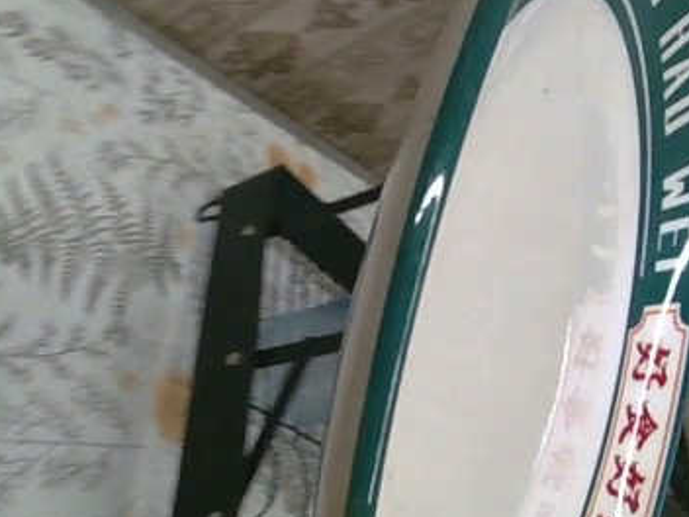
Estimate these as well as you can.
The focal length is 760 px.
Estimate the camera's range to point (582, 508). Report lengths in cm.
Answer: 20.5 centimetres
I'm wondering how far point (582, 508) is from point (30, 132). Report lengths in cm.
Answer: 37.0 centimetres
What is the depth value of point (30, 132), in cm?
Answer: 44.1 centimetres
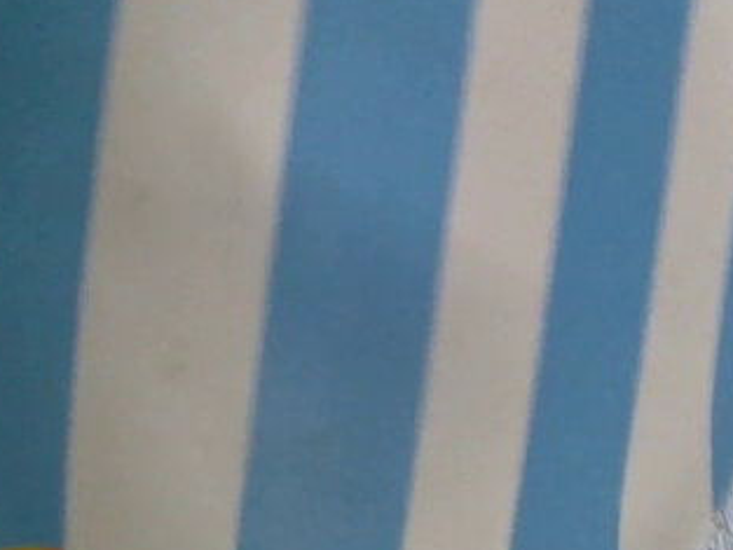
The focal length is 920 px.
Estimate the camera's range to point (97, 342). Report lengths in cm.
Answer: 13.5 centimetres
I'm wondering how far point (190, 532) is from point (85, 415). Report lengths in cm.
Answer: 2.8 centimetres
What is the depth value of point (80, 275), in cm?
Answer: 13.2 centimetres
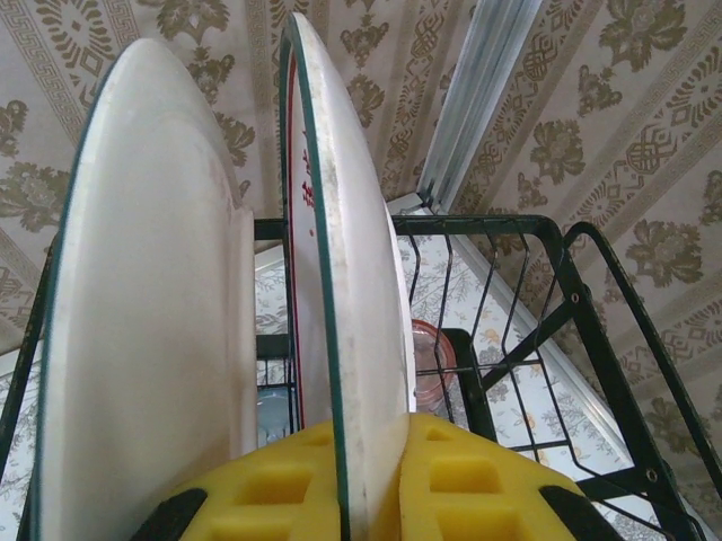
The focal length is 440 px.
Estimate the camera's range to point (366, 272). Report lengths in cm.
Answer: 7.0 centimetres
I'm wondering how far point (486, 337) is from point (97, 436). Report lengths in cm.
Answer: 47.5 centimetres
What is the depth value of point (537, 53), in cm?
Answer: 42.6 centimetres
